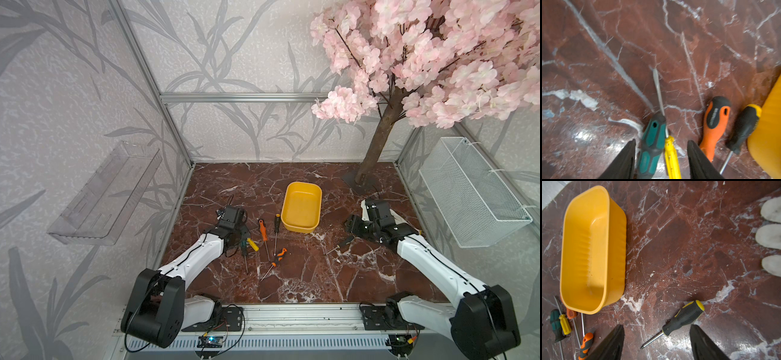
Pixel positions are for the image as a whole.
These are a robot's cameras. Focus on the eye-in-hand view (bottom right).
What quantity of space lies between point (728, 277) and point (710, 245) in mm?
57

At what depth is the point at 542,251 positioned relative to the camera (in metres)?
0.431

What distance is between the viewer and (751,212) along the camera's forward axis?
160 mm

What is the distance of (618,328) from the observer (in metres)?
0.084

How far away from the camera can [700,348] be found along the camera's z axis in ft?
0.249

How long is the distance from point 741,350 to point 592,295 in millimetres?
336

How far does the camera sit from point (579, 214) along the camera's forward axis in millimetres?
257

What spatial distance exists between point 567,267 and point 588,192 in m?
0.173

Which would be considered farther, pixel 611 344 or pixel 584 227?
pixel 584 227

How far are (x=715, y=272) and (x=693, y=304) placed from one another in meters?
0.062

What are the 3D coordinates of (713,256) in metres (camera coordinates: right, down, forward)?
(0.087, -0.021, 0.176)

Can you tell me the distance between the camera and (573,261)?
255 millimetres

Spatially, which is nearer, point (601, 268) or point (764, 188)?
point (764, 188)

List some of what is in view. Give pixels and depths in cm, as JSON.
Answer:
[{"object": "black-and-yellow screwdriver", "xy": [683, 317], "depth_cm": 16.5}]

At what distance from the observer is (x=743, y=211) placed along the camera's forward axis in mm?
164

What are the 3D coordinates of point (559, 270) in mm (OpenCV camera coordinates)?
(-396, 1, 367)

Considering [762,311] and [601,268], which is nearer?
[762,311]

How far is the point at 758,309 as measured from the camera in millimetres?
151
